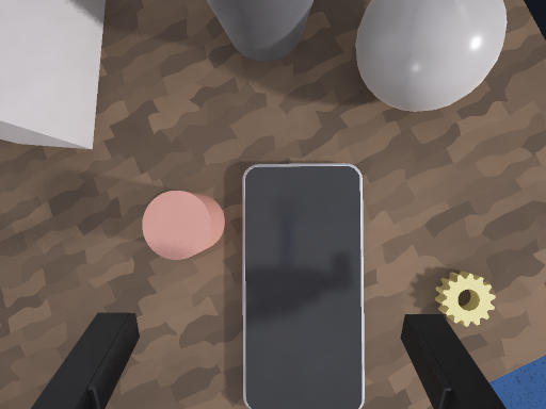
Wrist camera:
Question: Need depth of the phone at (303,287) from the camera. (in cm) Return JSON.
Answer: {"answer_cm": 21.7}

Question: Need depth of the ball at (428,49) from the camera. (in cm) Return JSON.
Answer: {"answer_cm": 15.8}

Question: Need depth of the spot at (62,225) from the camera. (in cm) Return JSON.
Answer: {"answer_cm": 23.2}

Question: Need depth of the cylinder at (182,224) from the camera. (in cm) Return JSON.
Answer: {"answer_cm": 18.6}

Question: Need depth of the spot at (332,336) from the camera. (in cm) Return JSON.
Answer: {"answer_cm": 21.6}

